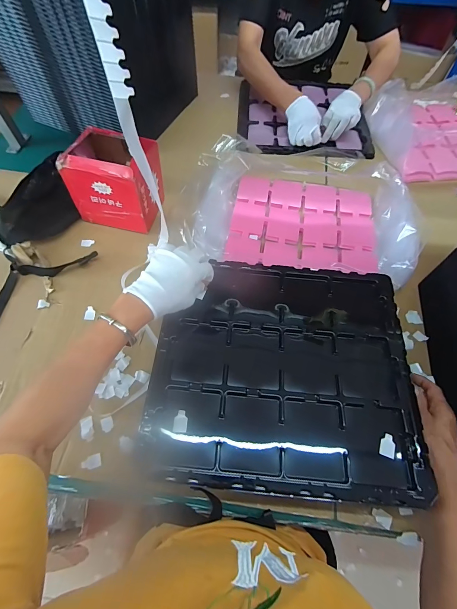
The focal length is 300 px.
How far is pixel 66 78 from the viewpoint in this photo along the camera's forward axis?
67.1 cm

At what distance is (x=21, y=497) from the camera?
0.254 meters

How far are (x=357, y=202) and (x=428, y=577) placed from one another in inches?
25.67

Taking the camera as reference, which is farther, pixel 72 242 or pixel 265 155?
pixel 265 155

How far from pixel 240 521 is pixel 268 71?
993 mm

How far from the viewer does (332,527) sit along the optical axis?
40.9cm

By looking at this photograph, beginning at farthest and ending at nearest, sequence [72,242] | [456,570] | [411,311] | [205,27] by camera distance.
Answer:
1. [205,27]
2. [72,242]
3. [411,311]
4. [456,570]

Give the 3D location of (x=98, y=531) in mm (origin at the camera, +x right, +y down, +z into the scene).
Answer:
(-409, 713, 930)

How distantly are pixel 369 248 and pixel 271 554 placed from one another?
1.797 feet

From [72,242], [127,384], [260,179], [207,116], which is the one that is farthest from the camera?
[207,116]

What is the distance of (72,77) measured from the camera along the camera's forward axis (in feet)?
2.175

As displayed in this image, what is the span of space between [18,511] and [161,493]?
0.643 feet

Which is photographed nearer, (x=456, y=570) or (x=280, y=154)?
(x=456, y=570)

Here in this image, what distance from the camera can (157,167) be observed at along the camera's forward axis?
0.624 metres

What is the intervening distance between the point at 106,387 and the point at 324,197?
0.615 meters

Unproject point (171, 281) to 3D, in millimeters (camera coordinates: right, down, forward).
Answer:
(-78, -31, 407)

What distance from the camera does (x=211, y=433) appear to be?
0.391 metres

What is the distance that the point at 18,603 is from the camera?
0.192 m

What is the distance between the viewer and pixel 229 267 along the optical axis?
1.650ft

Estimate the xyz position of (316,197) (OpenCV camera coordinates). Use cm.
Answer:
(20.8, -25.2, 69.9)

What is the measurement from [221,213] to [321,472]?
0.506 metres

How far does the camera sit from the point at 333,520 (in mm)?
410

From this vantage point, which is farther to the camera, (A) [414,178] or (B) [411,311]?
(A) [414,178]
